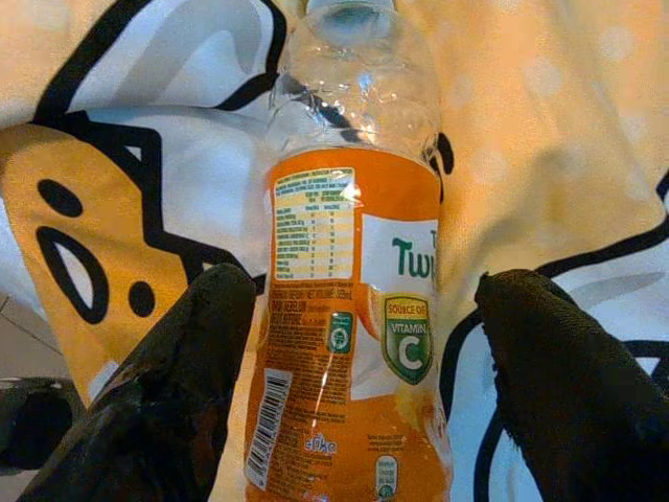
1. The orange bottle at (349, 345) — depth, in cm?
10.4 centimeters
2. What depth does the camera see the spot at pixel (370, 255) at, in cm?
10.9 centimeters
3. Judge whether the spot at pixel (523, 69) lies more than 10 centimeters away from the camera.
Yes
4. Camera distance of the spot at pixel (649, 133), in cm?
13.6 centimeters
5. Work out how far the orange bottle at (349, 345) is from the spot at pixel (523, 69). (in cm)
10.3 centimeters
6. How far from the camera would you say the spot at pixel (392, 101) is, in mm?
122 millimeters
